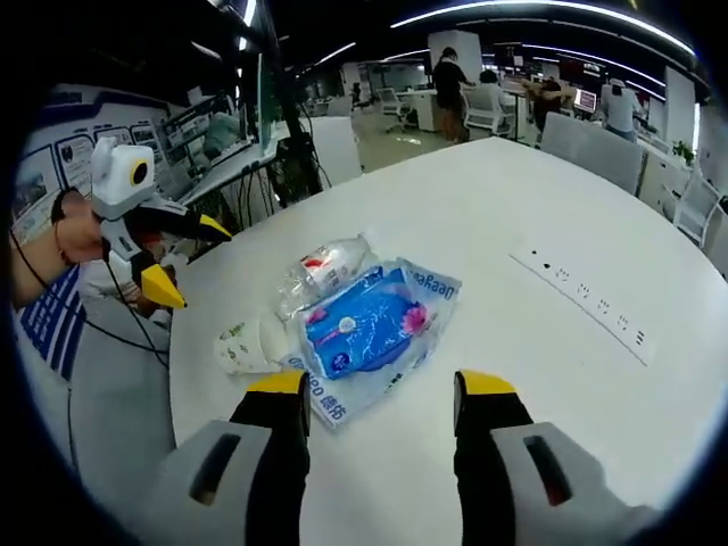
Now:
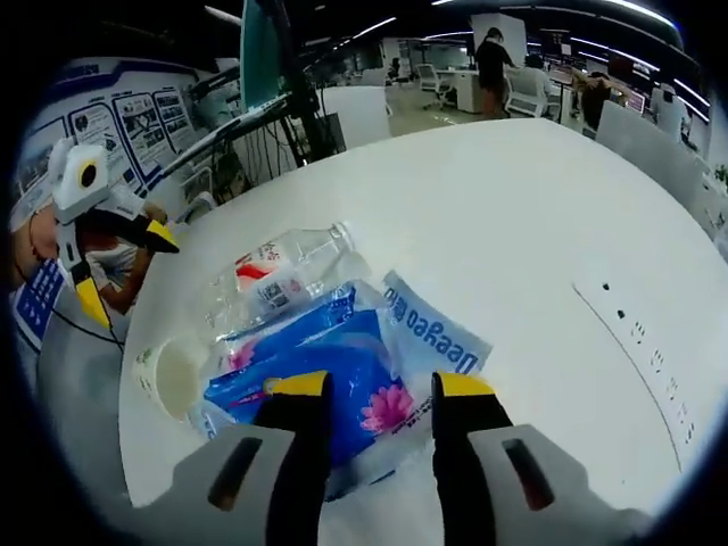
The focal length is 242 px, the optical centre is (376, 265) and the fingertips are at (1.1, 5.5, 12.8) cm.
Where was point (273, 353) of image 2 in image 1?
[340, 307]
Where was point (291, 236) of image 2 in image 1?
[335, 243]
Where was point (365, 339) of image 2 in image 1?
[395, 286]
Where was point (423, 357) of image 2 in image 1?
[426, 295]
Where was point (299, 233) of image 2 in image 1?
[339, 242]
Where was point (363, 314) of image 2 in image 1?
[393, 273]
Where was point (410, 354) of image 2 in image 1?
[418, 294]
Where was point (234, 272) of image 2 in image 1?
[303, 265]
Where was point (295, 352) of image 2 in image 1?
[354, 303]
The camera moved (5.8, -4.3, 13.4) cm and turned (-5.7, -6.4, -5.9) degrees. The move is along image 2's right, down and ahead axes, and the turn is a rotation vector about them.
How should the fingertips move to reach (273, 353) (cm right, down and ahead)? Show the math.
Match in image 1: (340, 307)
Lens distortion: too large to triangulate
Estimated depth ≈ 14.8 cm
Right of the camera ≈ -7.1 cm
Down from the camera ≈ 6.1 cm
Offset = (right, down, depth) − fingertips = (-7.1, 6.1, 14.8) − (1.1, 5.5, 12.8) = (-8.2, 0.6, 2.0) cm
Between the fingers? no
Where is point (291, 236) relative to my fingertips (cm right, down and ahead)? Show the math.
Match in image 1: (335, 243)
Lens distortion: small
Corrected for the turn = (335, 243) rotated by (5.7, 6.4, 5.9) degrees = (366, 216)
Shift in x = 366 − 291 = 75 px
Pixels from centre = 366 − 376 = -10 px
Depth = (focal length × move right − pixels from centre × move ahead) ÷ shift = (242 × 5.8 − (-10) × 13.4) ÷ 75 = (1403.6 − (-134)) ÷ 75 = 1537.6 ÷ 75 = 20.5 cm
Right of the camera ≈ -7.5 cm
Down from the camera ≈ -2.6 cm
Offset = (right, down, depth) − fingertips = (-7.5, -2.6, 20.5) − (1.1, 5.5, 12.8) = (-8.6, -8.1, 7.7) cm
Between the fingers? no
